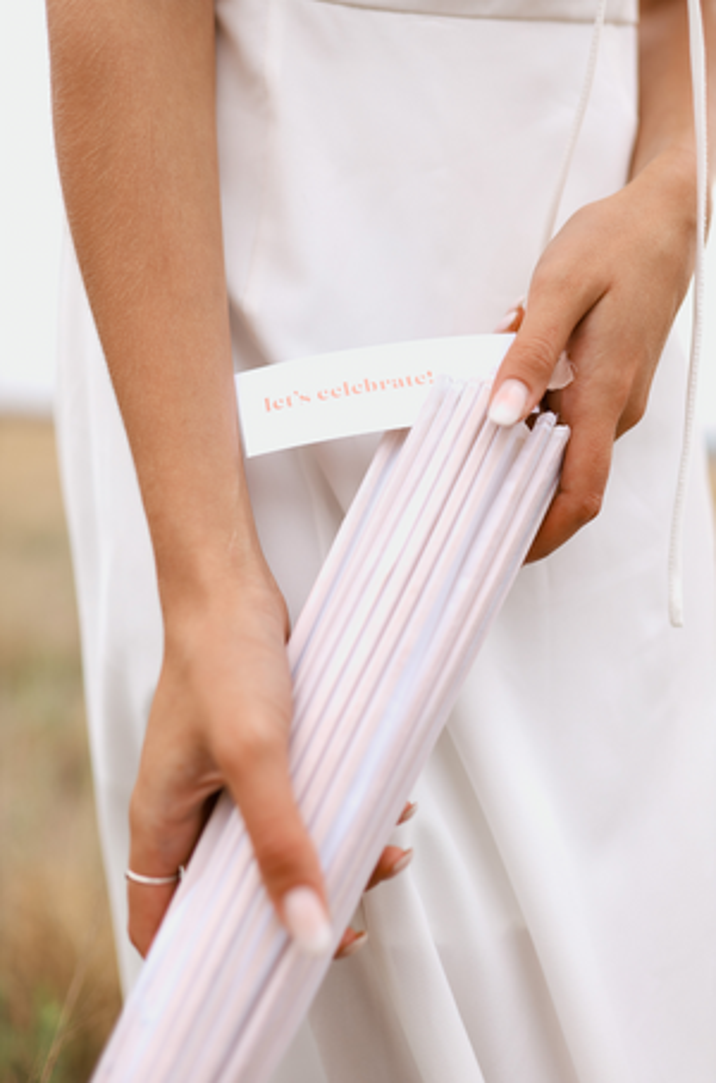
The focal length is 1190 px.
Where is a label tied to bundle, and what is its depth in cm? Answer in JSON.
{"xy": [354, 390], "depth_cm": 42.4}
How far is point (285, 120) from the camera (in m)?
0.471
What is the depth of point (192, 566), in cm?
41.7
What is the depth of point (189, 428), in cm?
42.8
